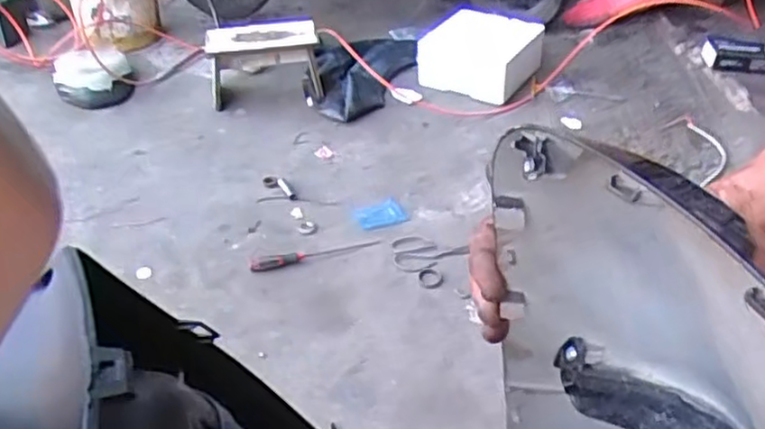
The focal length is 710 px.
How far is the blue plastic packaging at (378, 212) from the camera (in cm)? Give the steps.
Opposite edges: (357, 223), (404, 208)
True size ~ 11.6 cm
Size in pixels = sqrt((404 - 357)**2 + (223 - 208)**2) = 49 px
Distance from the camera = focal length * true size / size in pixels = 710 * 11.6 / 49 = 168.1 cm
